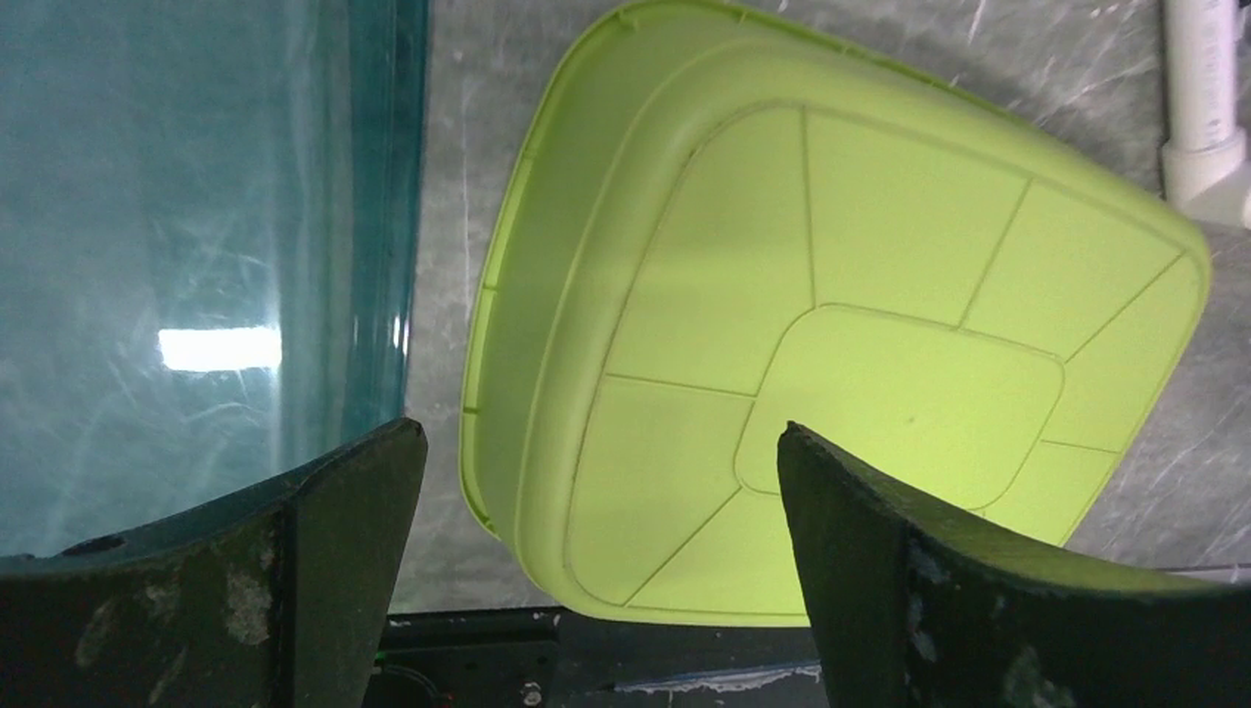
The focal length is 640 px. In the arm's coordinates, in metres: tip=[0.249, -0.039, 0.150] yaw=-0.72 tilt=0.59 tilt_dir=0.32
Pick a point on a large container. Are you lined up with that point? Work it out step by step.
Large container: at (806, 247)
Going straight down, the gripper lands at: (520, 302)
Error right in the image ~ 0.094 m
Error up in the image ~ 0.024 m
Image right, in the arm's axes = (cos(yaw), sin(yaw)) = (cos(-0.72), sin(-0.72)) = (0.752, -0.659)
Image up, in the arm's axes = (-sin(yaw), cos(yaw)) = (0.659, 0.752)
Move = error right * image right + error up * image up = 0.094 * (0.752, -0.659) + 0.024 * (0.659, 0.752) = (0.087, -0.044) m
Target = tip + move = (0.249, -0.039) + (0.087, -0.044) = (0.336, -0.083) m
Length of the move = sqrt(0.087**2 + (-0.044)**2) = 0.097 m
Lined up (within 0.02 m)? 0.097 >= 0.02, so no
